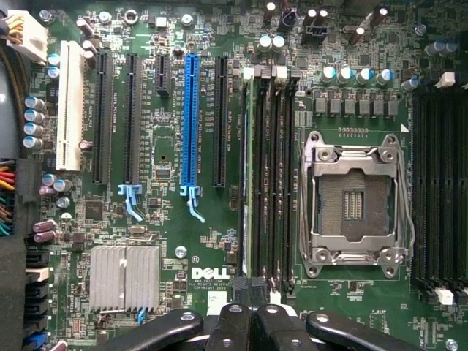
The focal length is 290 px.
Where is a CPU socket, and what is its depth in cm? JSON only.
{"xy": [354, 197], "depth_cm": 20.4}
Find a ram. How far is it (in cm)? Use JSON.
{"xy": [246, 191], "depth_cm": 19.4}
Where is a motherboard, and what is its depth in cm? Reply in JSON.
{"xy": [211, 241], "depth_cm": 20.2}
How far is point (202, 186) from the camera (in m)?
0.203
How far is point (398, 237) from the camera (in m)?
0.202
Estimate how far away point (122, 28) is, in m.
0.204
